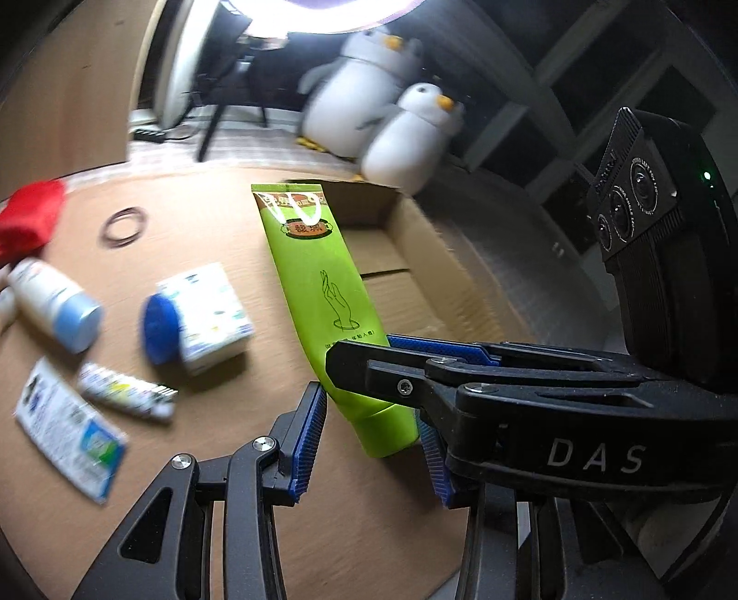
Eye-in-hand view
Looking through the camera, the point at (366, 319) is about 13 cm away.
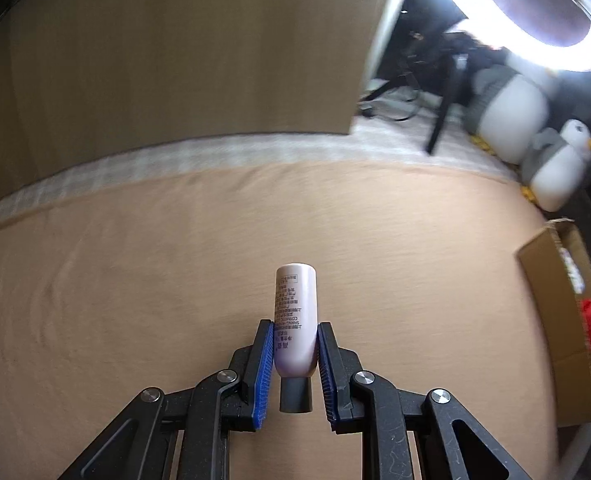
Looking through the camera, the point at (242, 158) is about 22 cm away.
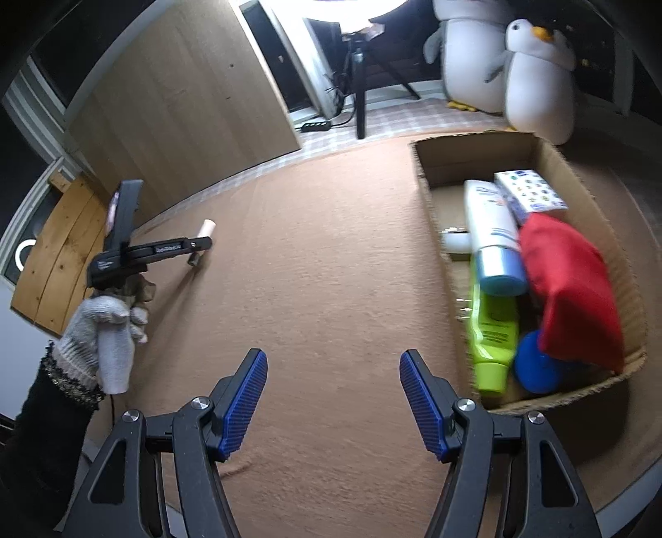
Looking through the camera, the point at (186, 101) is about 32 cm away.
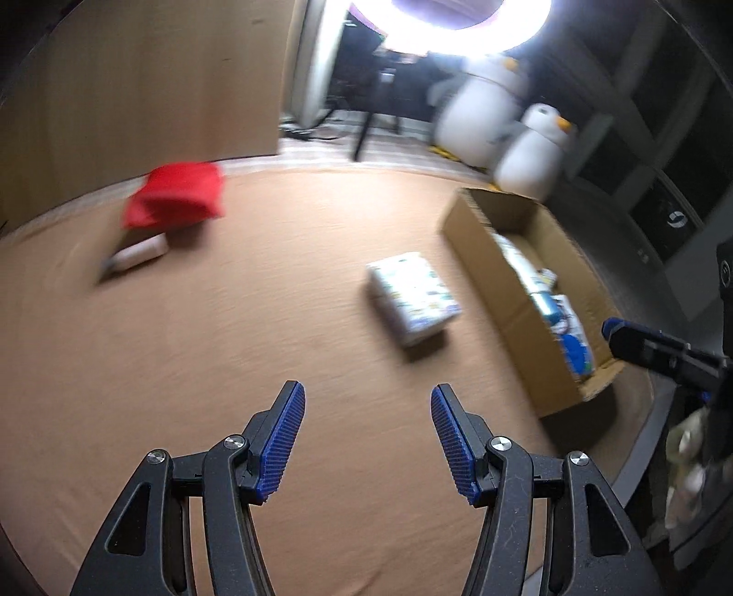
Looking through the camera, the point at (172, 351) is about 18 cm away.
